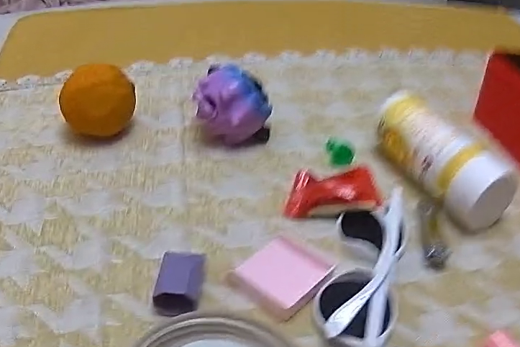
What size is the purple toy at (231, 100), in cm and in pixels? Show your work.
Physical span ≈ 5.7 cm
Edges: (225, 65), (240, 144)
Apparent span = √((240 - 225)² + (144 - 65)²) = 80 px
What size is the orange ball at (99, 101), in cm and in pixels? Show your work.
Physical span ≈ 5.4 cm
Edges: (59, 101), (135, 101)
Apparent span = 135 - 59 = 76 px
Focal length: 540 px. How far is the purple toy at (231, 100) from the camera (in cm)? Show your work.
Distance = focal length × physical span / apparent span = 540 × 5.7 / 80 = 38.5 cm
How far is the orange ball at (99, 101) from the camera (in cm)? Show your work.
Distance = focal length × physical span / apparent span = 540 × 5.4 / 76 = 38.4 cm
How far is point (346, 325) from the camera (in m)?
0.243
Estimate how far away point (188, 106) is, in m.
0.423
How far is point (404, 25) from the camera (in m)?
0.584
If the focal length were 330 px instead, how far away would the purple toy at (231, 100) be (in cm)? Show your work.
Distance = focal length × physical span / apparent span = 330 × 5.7 / 80 = 23.5 cm
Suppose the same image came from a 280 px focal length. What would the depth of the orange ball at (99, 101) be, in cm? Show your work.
Distance = focal length × physical span / apparent span = 280 × 5.4 / 76 = 19.9 cm
